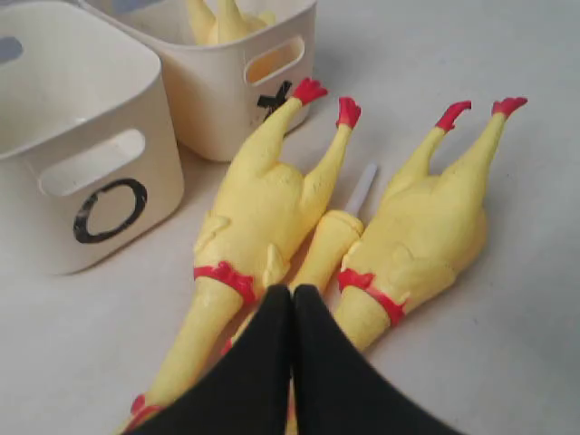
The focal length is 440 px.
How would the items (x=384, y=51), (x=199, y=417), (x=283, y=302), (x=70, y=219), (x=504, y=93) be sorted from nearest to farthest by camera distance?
(x=199, y=417)
(x=283, y=302)
(x=70, y=219)
(x=504, y=93)
(x=384, y=51)

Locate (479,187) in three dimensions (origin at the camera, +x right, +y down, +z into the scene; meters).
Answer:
(0.140, -0.007, 0.330)

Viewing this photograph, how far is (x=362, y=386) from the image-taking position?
0.235 ft

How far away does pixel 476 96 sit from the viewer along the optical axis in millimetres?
553

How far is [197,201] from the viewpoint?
0.445 meters

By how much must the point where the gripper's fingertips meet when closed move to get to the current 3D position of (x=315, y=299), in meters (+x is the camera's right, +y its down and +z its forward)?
(0.005, -0.008, -0.014)

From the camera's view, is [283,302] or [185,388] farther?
[185,388]

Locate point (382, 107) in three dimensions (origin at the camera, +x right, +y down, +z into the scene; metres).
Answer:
(0.115, -0.110, 0.546)

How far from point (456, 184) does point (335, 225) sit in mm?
100

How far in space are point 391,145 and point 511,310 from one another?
214mm

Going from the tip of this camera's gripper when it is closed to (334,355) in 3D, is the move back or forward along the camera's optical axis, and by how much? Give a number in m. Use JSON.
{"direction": "back", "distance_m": 0.038}

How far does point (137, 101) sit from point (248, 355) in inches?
11.19

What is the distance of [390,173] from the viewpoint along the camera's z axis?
462 mm

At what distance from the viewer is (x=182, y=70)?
389mm

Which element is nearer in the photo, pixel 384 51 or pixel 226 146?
pixel 226 146

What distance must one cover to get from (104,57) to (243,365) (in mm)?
433

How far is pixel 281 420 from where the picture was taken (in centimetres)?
6.4

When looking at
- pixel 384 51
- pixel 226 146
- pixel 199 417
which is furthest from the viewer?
pixel 384 51

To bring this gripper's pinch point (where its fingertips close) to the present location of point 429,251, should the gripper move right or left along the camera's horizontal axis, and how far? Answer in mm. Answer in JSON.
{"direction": "right", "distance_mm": 96}

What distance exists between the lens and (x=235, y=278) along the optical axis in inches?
12.47

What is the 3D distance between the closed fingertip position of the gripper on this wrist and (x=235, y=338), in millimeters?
206

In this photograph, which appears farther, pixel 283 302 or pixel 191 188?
pixel 191 188

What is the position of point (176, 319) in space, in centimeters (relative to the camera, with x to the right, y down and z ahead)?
(-8.9, 9.7, 35.4)

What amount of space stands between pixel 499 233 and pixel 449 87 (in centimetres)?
24.0

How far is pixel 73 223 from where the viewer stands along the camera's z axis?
0.342 meters

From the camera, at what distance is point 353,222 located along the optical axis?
37.5cm

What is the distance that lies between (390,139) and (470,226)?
200 millimetres
